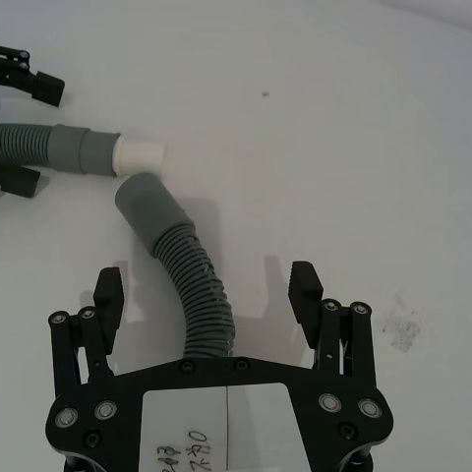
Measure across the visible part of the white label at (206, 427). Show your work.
Physical span ≈ 4.0 cm
Opposite edges: (142, 427), (297, 427)
Apparent span = 297 - 142 = 155 px
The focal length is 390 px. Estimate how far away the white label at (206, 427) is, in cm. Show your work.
Distance = focal length · physical span / apparent span = 390 · 4.0 / 155 = 10.1 cm
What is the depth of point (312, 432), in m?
0.097
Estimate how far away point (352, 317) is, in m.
0.146
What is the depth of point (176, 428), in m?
0.099
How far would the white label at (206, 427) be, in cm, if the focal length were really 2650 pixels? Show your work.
Distance = focal length · physical span / apparent span = 2650 · 4.0 / 155 = 68.4 cm
